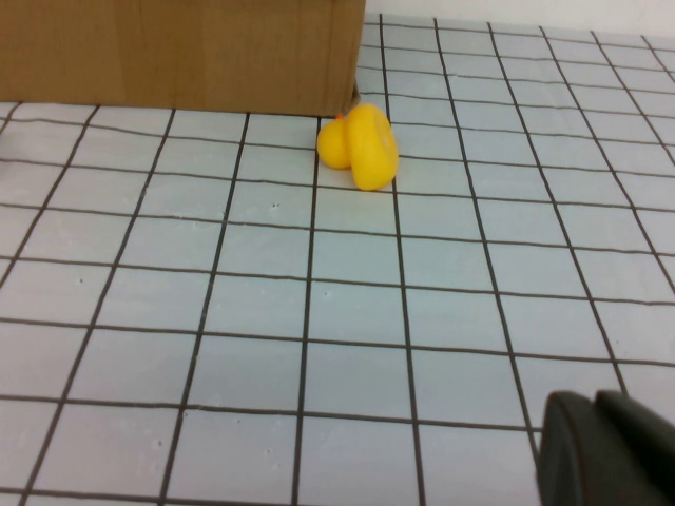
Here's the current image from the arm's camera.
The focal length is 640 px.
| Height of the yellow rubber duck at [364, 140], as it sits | 3.8 cm. |
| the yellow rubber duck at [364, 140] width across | 4.3 cm. |
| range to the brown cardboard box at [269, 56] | 40.2 cm. |
